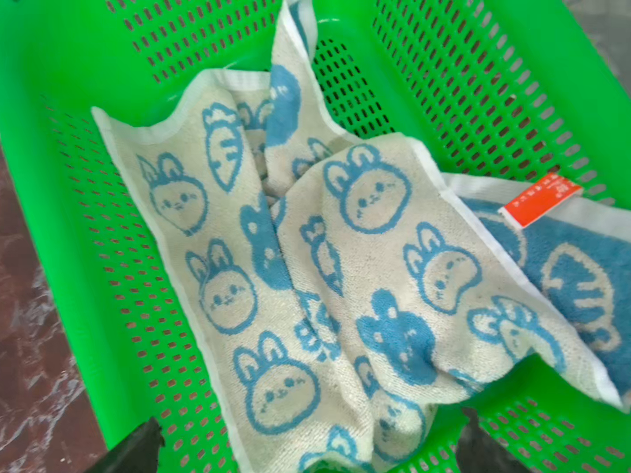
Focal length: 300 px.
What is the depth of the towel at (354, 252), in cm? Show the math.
Real span: about 24.7 cm
Endpoints: (272, 54), (428, 429)
Span in pixels = sqrt((428 - 272)^2 + (429 - 54)^2) = 406 px
Depth = focal length * real span / span in pixels = 300 * 24.7 / 406 = 18.3 cm
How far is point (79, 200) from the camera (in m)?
0.152
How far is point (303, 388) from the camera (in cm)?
19.4
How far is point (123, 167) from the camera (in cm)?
19.7
